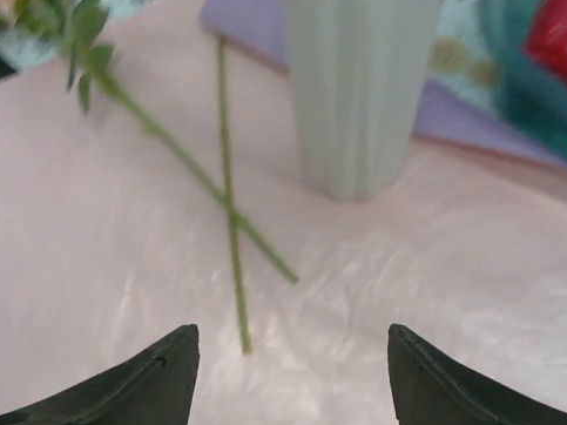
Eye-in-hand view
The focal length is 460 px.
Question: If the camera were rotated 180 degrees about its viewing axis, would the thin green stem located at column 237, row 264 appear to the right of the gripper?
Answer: yes

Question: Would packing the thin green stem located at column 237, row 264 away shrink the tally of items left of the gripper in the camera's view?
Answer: yes

